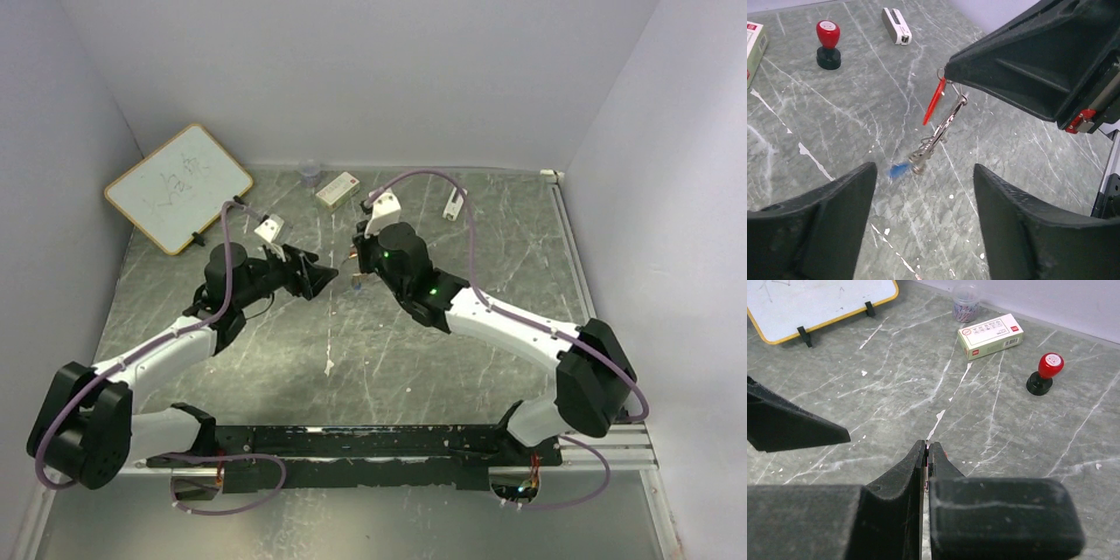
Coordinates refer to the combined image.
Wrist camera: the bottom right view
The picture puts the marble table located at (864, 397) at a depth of 16.9 in.
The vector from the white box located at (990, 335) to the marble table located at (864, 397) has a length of 10.4 in.
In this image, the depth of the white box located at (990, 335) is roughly 16.9 in.
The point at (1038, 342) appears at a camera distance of 18.3 in.
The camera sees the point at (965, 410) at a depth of 16.0 in.
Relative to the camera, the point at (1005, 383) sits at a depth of 16.7 in.
